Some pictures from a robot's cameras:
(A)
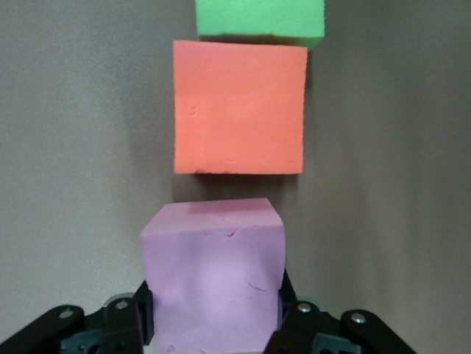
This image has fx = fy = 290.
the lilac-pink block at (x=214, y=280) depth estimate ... 12.2 cm
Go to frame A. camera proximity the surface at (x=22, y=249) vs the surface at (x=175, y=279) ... the surface at (x=175, y=279)
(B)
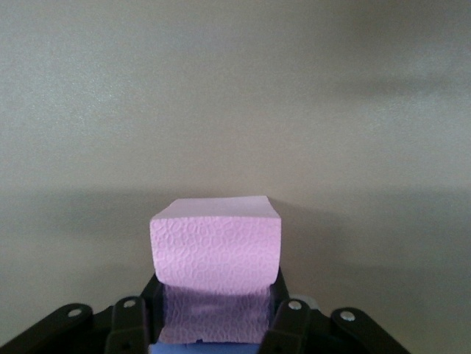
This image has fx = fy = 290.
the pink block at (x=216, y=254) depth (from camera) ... 12.8 cm
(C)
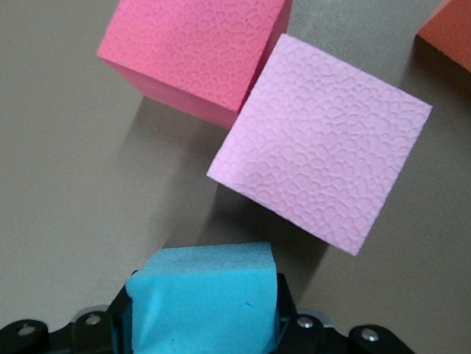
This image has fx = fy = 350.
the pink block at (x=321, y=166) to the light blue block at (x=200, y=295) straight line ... 6.3 cm
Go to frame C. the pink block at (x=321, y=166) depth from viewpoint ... 12.3 cm
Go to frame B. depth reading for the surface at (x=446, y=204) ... 18.0 cm
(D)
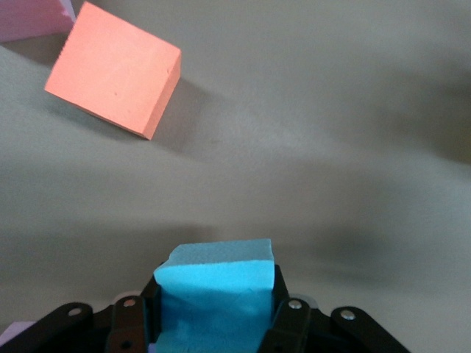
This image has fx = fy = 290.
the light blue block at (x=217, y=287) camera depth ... 12.3 cm
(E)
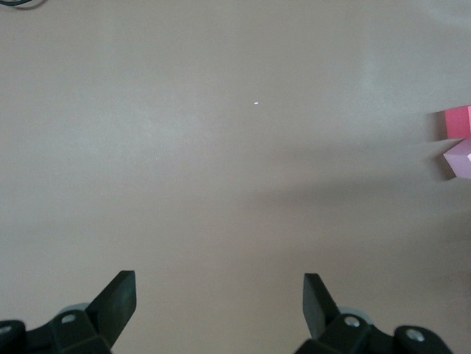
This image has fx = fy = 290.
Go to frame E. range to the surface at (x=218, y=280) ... 63.4 cm
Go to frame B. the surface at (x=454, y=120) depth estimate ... 17.4 cm
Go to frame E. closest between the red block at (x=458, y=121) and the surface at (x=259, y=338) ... the red block at (x=458, y=121)
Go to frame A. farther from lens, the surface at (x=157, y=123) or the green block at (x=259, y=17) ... the surface at (x=157, y=123)
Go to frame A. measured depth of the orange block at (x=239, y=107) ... 13.0 cm
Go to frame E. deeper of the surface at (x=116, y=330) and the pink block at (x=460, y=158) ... the pink block at (x=460, y=158)
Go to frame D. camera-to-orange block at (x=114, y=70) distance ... 17.4 cm
